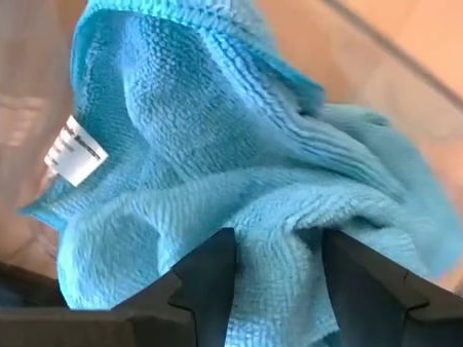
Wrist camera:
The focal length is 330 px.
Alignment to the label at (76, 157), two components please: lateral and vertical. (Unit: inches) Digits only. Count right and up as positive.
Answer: -3.4, 0.8
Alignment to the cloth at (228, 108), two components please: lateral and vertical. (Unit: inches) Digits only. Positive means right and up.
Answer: -0.8, 1.6
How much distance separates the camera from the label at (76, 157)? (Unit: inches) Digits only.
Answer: 5.6
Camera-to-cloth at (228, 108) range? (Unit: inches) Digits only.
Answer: 4.8
